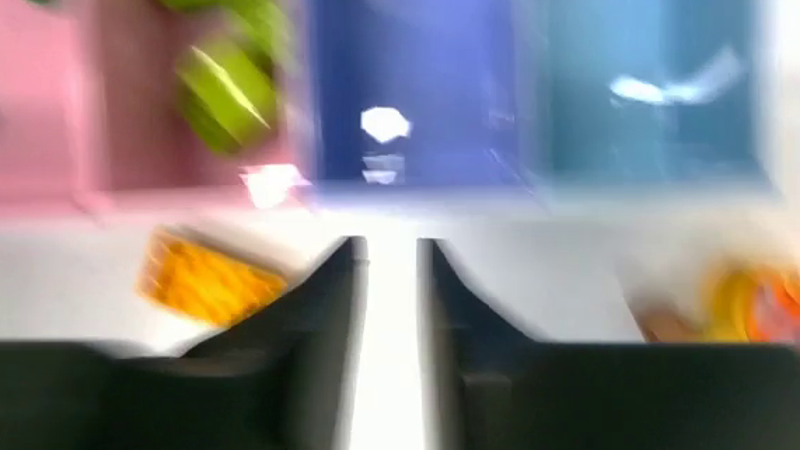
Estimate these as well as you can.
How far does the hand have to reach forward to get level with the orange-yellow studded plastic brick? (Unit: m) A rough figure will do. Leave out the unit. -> 0.04
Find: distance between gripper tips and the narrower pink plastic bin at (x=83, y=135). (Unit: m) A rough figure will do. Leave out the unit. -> 0.12
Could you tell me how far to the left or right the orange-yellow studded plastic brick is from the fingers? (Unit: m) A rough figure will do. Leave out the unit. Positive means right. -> -0.09
